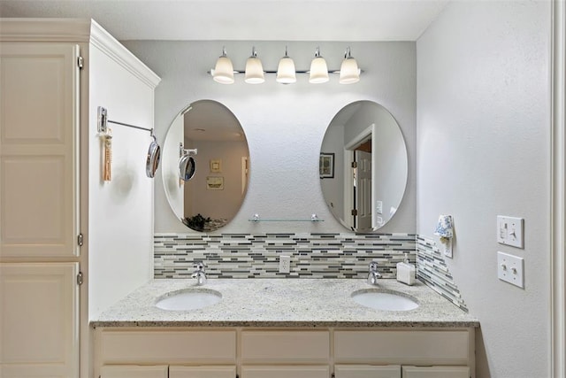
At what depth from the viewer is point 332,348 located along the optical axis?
4.81 feet

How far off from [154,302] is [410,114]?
1.87 m

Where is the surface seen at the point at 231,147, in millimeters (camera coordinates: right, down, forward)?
(-332, -267, 2078)

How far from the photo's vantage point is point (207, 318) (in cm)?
146

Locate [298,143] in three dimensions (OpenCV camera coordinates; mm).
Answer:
(99, -289, 2080)

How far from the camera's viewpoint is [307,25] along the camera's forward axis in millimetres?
1878

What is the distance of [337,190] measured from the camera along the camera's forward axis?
2088 mm

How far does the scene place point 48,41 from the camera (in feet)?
4.56

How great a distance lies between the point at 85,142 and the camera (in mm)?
1416

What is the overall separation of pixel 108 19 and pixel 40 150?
0.90 m

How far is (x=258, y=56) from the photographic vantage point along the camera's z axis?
2.08 m

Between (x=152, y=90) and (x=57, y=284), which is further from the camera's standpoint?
(x=152, y=90)

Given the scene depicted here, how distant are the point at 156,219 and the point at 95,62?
99cm

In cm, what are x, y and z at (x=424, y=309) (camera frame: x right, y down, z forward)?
(69, 58, 157)

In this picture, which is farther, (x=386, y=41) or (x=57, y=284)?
(x=386, y=41)

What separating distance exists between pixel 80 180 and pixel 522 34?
182 centimetres

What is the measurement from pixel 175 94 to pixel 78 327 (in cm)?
139

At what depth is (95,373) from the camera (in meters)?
1.46

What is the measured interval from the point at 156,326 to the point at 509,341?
56.7 inches

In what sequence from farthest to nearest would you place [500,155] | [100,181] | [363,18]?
[363,18], [100,181], [500,155]

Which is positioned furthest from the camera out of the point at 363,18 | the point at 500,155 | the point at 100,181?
the point at 363,18

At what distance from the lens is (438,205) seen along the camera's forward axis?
180 cm

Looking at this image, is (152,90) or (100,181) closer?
(100,181)
